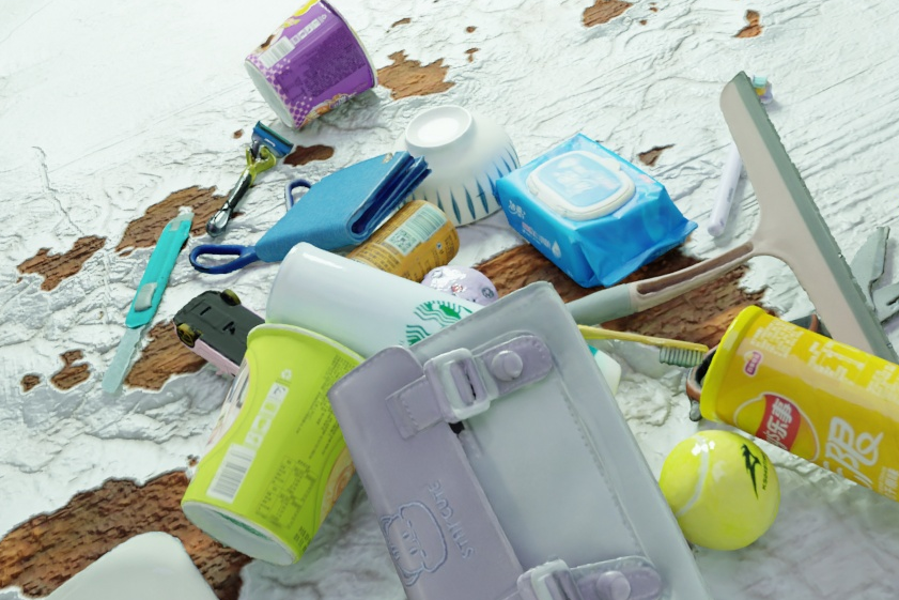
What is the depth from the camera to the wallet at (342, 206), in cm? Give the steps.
Edge pixels: (258, 257), (426, 162)
Actual size across the line of sight ≈ 15.7 cm
Apparent size = √((426 - 258)² + (257 - 162)²) = 193 px
Focal length ≈ 980 px
Depth = focal length · actual size / apparent size = 980 · 15.7 / 193 = 79.7 cm
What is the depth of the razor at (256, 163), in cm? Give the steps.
Edge pixels: (276, 132), (208, 234)
Actual size across the line of sight ≈ 11.6 cm
Apparent size = √((276 - 208)² + (234 - 132)²) = 123 px
Depth = focal length · actual size / apparent size = 980 · 11.6 / 123 = 92.4 cm
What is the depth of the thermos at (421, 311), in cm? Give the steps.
Edge pixels: (280, 266), (617, 386)
Actual size across the line of sight ≈ 22.9 cm
Apparent size = √((617 - 280)² + (386 - 266)²) = 358 px
Depth = focal length · actual size / apparent size = 980 · 22.9 / 358 = 62.7 cm
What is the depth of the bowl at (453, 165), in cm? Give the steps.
Edge pixels: (459, 106), (459, 226)
Actual size across the line of sight ≈ 10.2 cm
Apparent size = 226 - 106 = 120 px
Depth = focal length · actual size / apparent size = 980 · 10.2 / 120 = 83.3 cm
